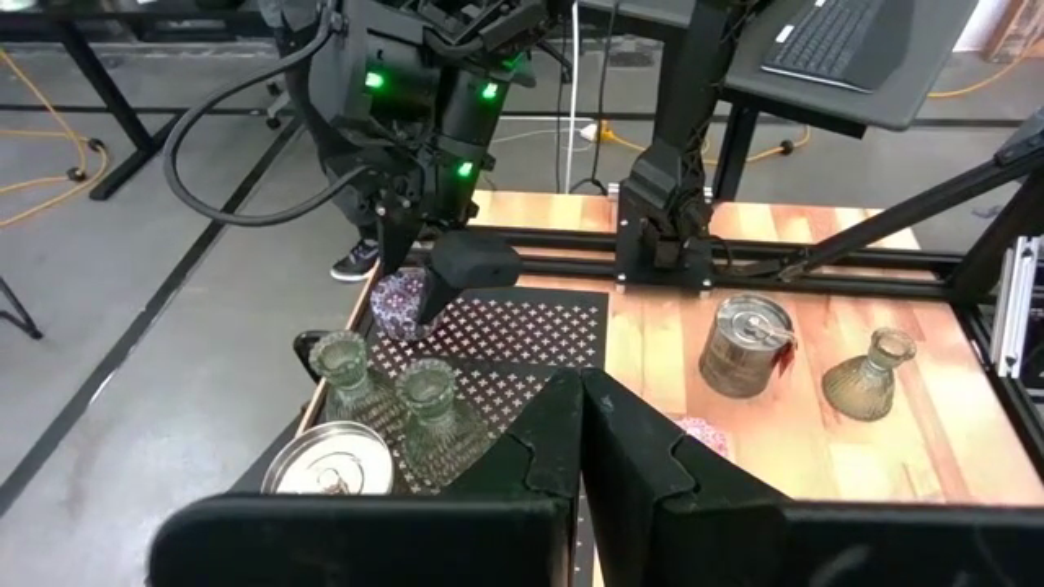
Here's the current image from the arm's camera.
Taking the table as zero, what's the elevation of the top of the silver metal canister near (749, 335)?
3.5 in.
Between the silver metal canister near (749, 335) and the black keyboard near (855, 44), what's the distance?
29.3 in.
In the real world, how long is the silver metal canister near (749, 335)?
4.3 in.
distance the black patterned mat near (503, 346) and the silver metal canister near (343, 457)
7.3 in.
